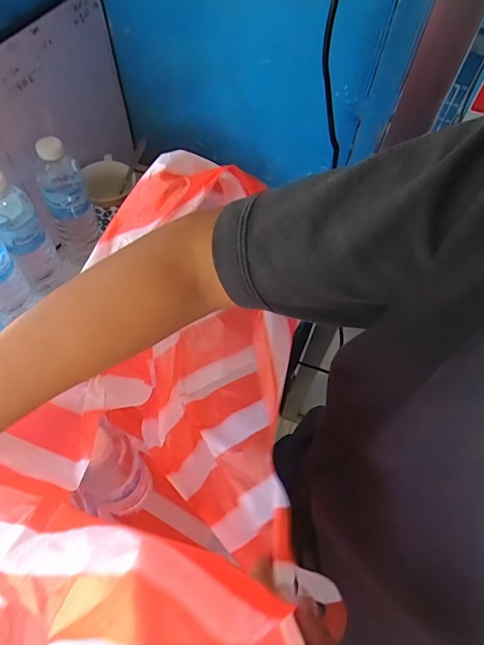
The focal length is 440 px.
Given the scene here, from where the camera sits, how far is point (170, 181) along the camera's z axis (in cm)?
31.6

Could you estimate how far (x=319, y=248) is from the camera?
0.739 ft

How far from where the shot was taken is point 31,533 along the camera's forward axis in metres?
0.25

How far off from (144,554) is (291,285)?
0.15 metres

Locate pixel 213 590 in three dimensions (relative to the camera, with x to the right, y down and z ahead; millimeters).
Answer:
(-12, 111, 180)

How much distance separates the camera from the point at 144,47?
662 millimetres

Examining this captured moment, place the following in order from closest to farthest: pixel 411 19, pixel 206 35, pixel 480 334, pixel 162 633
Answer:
pixel 162 633 → pixel 480 334 → pixel 411 19 → pixel 206 35

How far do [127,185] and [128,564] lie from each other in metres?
0.62

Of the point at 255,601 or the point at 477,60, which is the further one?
the point at 477,60

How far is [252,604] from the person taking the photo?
0.583ft

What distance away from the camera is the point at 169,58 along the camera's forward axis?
2.190ft

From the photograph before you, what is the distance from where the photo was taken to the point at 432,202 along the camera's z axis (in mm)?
193

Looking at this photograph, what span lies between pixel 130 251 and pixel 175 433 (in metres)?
0.17

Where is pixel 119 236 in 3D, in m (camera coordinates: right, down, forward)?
(-0.097, -0.068, 0.345)

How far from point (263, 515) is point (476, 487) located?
13.6 centimetres

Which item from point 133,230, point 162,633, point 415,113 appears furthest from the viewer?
point 415,113

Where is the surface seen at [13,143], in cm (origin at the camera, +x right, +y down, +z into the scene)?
(-28.9, -22.7, 55.2)

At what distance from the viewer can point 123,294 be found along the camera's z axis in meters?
0.27

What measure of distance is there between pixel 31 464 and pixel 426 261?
276 mm

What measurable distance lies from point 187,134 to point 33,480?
63.0 centimetres

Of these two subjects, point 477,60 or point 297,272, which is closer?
point 297,272

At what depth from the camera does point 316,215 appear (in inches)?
9.05

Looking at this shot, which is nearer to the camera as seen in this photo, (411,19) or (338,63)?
(411,19)
